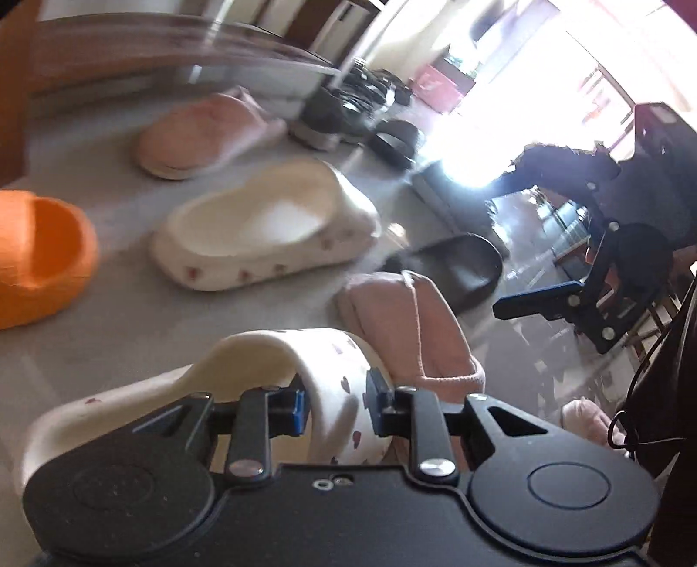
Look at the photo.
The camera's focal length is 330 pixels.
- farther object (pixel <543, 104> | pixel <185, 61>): pixel <543, 104>
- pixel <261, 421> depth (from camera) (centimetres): 8.0
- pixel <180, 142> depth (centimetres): 29.3
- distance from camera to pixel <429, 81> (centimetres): 203.7
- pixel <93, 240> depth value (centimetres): 18.8
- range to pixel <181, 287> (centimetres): 24.2
